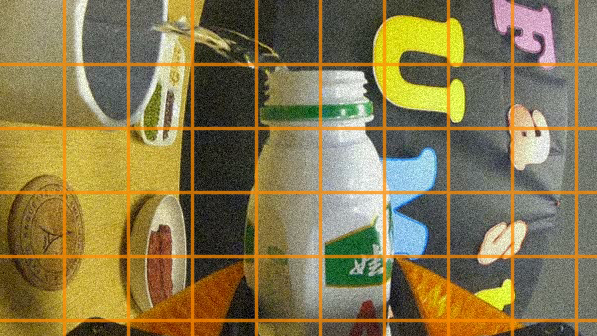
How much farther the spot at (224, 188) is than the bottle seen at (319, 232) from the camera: 671 millimetres.
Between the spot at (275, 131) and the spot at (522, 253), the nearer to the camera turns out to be the spot at (275, 131).
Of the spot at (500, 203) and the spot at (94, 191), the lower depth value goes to the spot at (94, 191).
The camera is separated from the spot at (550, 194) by 982 millimetres.
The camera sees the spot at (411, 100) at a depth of 847 millimetres.
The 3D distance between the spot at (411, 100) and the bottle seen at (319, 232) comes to 836 millimetres.
